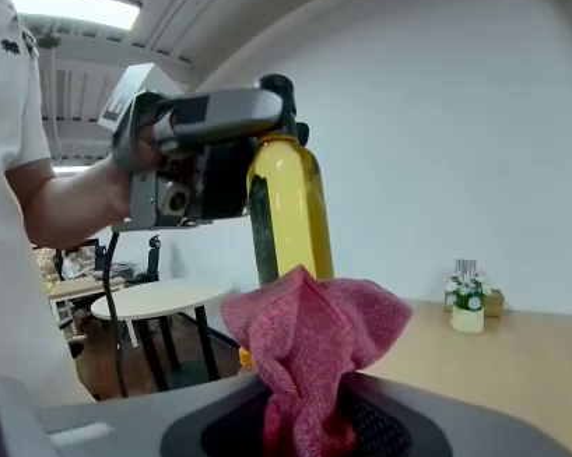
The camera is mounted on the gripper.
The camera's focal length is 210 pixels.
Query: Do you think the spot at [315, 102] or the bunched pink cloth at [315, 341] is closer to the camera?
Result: the bunched pink cloth at [315, 341]
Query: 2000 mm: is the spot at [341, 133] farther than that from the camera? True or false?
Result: false
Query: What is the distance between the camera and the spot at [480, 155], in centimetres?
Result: 63.3 cm
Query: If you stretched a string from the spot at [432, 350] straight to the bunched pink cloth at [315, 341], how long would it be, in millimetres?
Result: 564 mm
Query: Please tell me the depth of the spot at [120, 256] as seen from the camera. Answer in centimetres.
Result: 420.2 cm
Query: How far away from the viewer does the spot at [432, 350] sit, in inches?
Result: 16.3 in
